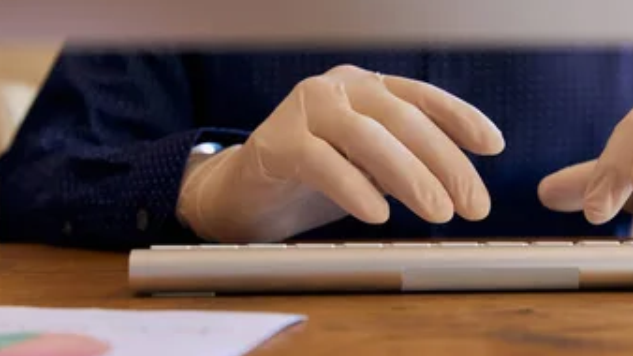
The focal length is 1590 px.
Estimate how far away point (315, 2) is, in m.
0.442
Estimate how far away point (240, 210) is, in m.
0.722
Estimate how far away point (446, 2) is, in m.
0.445
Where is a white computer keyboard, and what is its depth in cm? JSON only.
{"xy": [461, 268], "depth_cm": 55.7}
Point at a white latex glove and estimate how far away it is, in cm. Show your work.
Position in the image: (343, 160)
Endpoints: (178, 201), (497, 130)
Size in the image = √((497 − 178)² + (201 − 130)²) = 327 px
Real size ≈ 13.1 cm
Depth = focal length × real size ÷ size in the image = 1590 × 13.1 ÷ 327 = 63.7 cm
